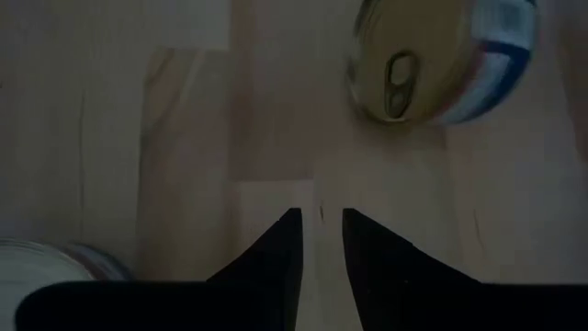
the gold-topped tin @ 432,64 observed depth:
5.2 in
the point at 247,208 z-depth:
6.4 in
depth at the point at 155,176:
6.1 in
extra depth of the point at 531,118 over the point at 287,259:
5.9 in
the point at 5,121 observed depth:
5.8 in
